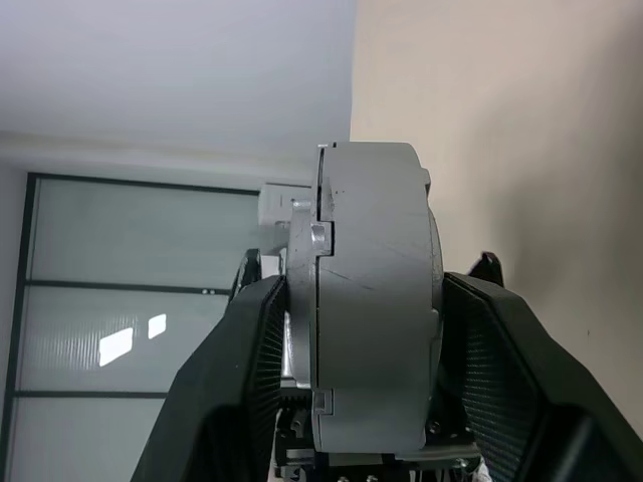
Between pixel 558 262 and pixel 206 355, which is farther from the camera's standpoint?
pixel 558 262

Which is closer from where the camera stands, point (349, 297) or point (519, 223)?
point (349, 297)

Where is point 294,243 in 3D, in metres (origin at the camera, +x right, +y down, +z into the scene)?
(-0.006, 0.000, 0.099)

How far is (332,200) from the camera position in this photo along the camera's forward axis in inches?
3.60

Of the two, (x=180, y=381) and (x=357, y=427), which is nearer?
(x=180, y=381)

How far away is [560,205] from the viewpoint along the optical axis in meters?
0.190

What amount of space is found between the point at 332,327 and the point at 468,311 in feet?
0.092

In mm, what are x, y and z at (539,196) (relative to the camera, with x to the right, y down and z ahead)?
(114, -25, 205)

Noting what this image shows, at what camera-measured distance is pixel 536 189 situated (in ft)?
0.682

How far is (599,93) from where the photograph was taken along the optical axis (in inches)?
6.65

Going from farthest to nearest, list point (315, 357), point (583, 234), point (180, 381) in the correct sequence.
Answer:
1. point (583, 234)
2. point (315, 357)
3. point (180, 381)

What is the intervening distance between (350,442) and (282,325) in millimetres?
33

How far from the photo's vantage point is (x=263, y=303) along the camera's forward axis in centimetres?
7.8

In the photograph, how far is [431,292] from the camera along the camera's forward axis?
0.084 m

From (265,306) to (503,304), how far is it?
4.5 centimetres

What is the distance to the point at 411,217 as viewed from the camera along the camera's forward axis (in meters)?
0.089

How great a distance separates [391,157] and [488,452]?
0.225 feet

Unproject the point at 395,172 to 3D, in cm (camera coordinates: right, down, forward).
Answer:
(1.9, -1.8, 9.8)

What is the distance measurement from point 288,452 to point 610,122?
0.593 ft

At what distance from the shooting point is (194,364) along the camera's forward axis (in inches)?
2.63

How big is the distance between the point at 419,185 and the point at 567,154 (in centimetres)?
13.4

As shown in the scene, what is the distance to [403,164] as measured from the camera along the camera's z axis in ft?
0.330

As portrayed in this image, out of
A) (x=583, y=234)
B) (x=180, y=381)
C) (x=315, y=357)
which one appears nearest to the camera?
(x=180, y=381)
